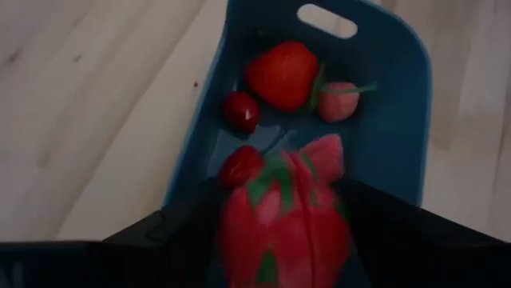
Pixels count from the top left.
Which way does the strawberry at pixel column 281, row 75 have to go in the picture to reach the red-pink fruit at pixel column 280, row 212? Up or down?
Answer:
down
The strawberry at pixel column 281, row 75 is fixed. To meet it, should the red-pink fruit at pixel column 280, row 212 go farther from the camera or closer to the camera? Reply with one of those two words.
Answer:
farther
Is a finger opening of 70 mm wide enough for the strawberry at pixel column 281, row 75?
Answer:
yes
